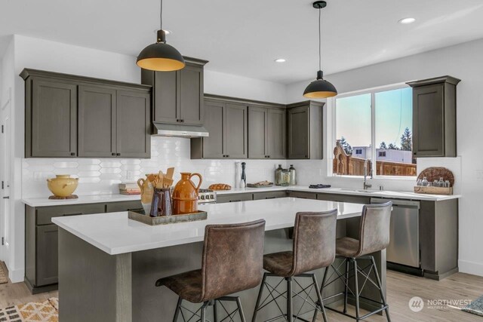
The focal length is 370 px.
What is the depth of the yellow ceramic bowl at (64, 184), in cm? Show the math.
Opposite edges: (46, 183), (78, 183)
True span ~ 34.7 cm
Apparent span = 78 - 46 = 32 px
Depth = focal length * true span / apparent span = 370 * 34.7 / 32 = 401.2 cm
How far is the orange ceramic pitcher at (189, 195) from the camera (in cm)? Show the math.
Opposite edges: (189, 172), (182, 214)
True span ~ 28.9 cm
Apparent span = sqrt((189 - 182)**2 + (214 - 172)**2) = 43 px
Depth = focal length * true span / apparent span = 370 * 28.9 / 43 = 248.7 cm
